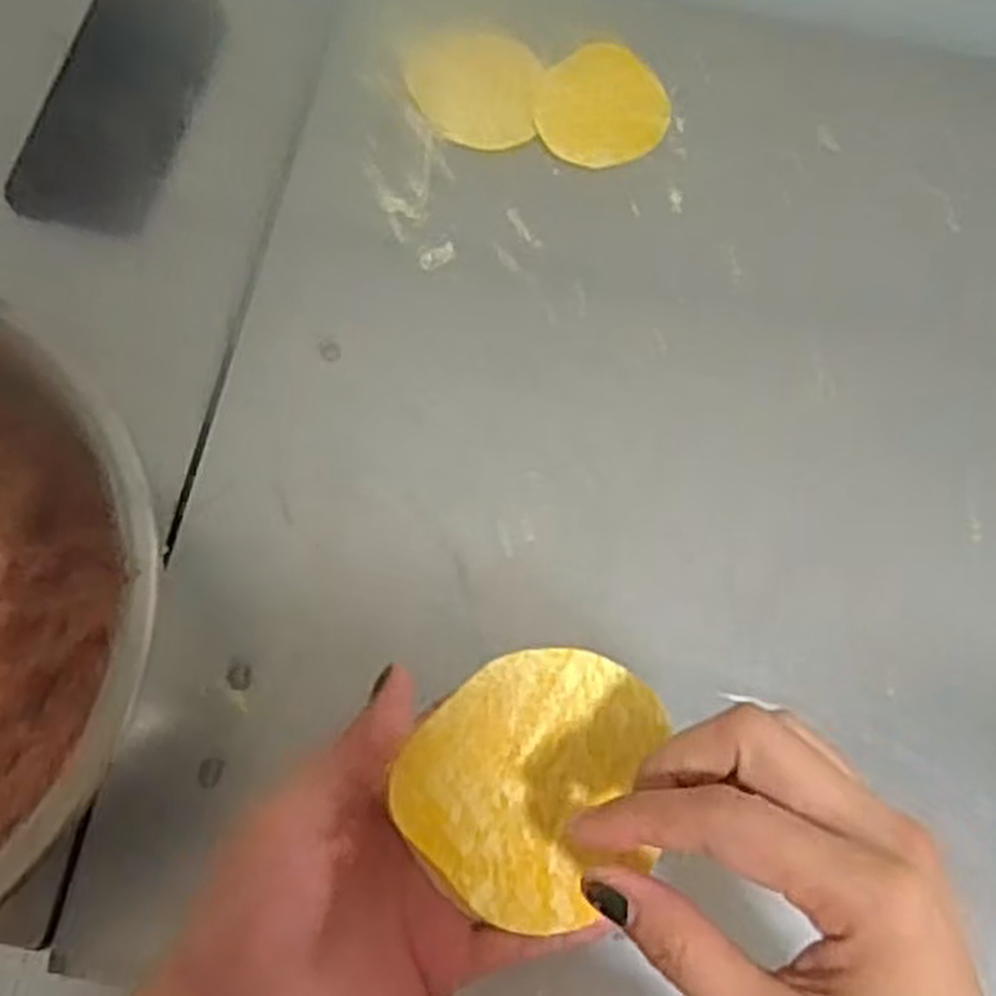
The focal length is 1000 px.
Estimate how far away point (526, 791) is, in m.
0.30
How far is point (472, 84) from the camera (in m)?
0.60
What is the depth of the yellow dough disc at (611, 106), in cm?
60.6
